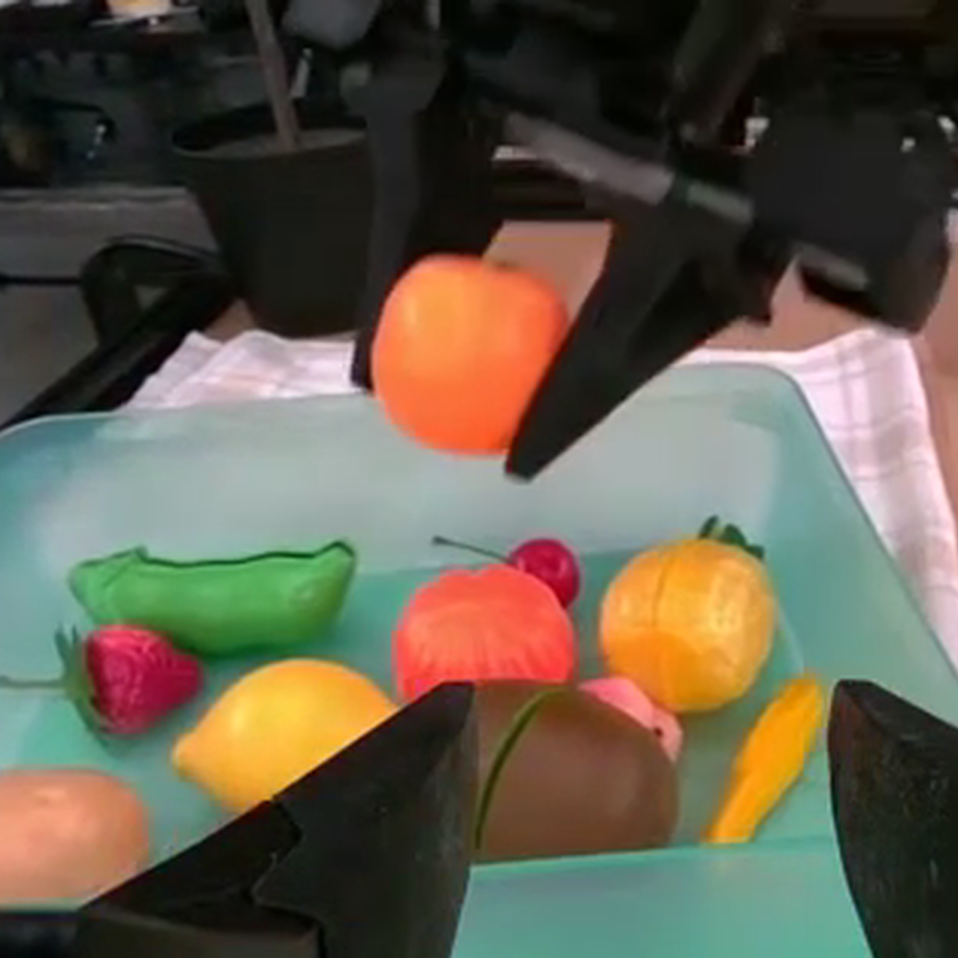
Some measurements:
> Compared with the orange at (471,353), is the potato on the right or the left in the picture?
Left
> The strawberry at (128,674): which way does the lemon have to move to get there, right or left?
Left
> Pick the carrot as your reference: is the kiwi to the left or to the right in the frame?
Left
